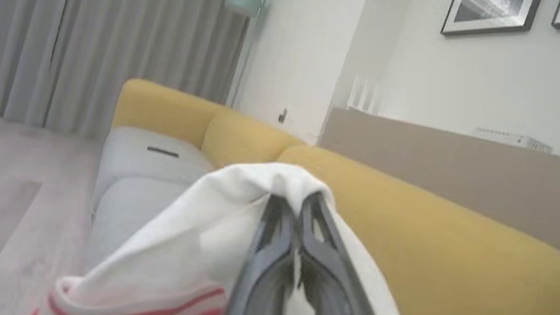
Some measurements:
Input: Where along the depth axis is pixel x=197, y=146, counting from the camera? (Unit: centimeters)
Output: 266.7 centimeters, roughly.
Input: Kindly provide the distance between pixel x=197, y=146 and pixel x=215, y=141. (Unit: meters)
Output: About 0.356 meters apart.
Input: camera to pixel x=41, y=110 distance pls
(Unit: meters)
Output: 3.062 meters from the camera.
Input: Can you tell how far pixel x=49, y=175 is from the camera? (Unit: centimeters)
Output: 205.8 centimeters, roughly.
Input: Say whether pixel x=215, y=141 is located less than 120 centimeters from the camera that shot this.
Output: nope
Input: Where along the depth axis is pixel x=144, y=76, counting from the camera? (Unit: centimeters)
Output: The camera is 335.3 centimeters from pixel x=144, y=76.
